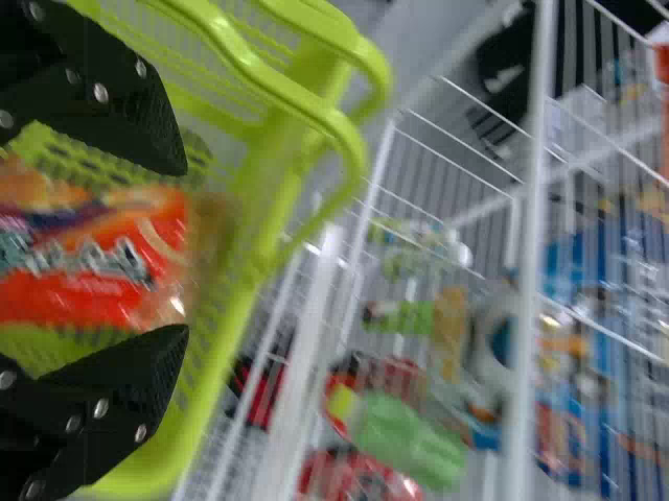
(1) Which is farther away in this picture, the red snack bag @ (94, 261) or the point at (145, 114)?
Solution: Farther: the red snack bag @ (94, 261)
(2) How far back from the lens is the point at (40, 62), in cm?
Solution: 8.8 cm, roughly.
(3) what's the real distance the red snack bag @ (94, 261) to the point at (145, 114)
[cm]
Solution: About 21.6 cm.
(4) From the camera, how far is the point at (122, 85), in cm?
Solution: It's about 10.5 cm away.
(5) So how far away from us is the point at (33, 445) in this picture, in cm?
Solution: The point at (33, 445) sits about 10.2 cm away.
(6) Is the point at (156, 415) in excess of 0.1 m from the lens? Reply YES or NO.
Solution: YES
